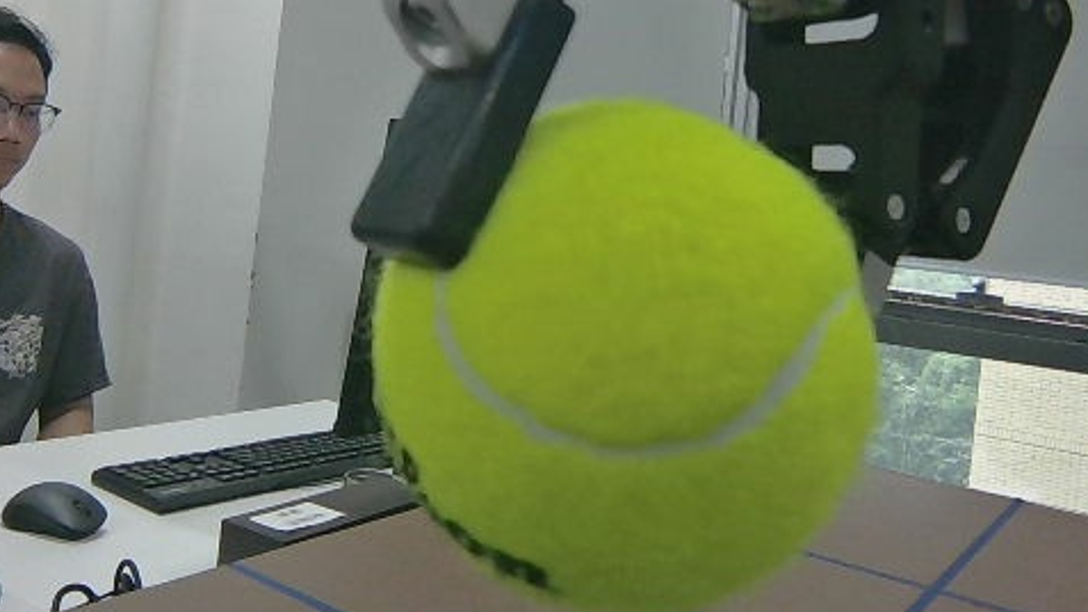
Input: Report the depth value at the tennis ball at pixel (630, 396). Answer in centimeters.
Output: approx. 13.0 centimeters
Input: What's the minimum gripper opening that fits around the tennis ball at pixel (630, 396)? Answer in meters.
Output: approx. 0.066 meters
